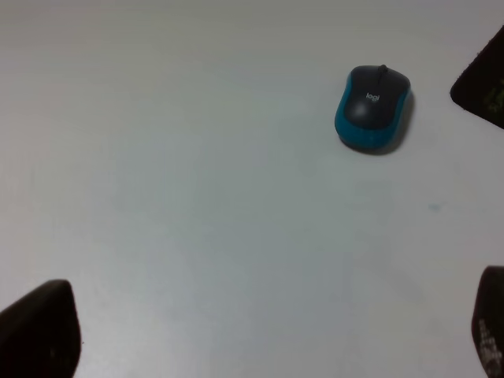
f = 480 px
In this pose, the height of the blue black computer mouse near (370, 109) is 4.2 centimeters.
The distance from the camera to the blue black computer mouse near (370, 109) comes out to 40.7 centimeters.
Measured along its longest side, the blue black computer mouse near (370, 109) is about 7.9 centimeters.
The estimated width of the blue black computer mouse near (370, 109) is 5.2 centimeters.
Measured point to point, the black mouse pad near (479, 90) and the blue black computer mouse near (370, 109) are 13.1 centimeters apart.
